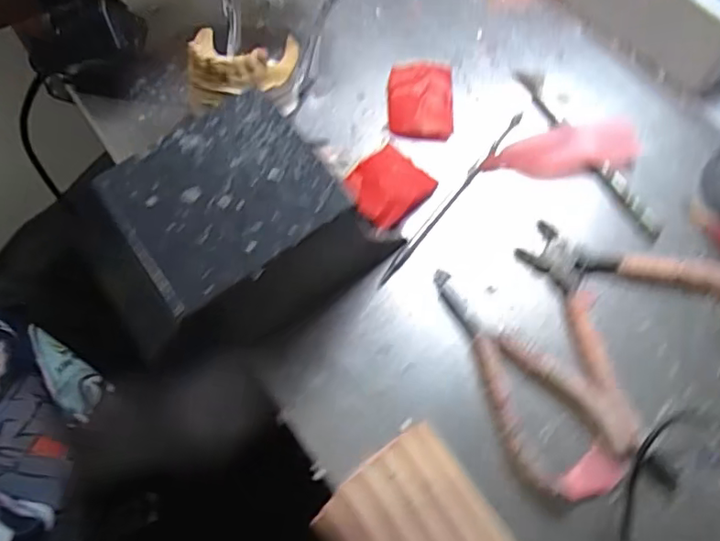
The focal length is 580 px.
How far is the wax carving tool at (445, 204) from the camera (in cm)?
34.9
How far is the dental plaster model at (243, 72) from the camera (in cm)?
31.3
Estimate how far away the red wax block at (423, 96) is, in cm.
37.4
